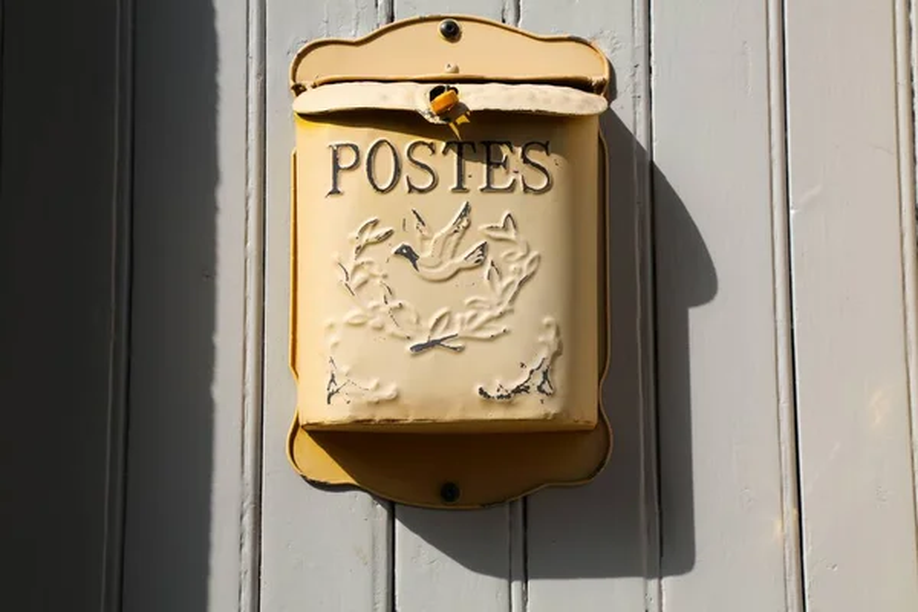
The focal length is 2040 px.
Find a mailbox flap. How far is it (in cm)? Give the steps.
Position in the image: (465, 97)
Edge pixels: (297, 97), (606, 103)
Apparent size = √((606 - 297)² + (103 - 97)²) = 309 px
True size ≈ 23.5 cm
Depth = focal length · true size / apparent size = 2040 · 23.5 / 309 = 155.1 cm
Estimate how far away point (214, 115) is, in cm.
166.4
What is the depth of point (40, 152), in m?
1.65
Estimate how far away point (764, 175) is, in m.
1.66
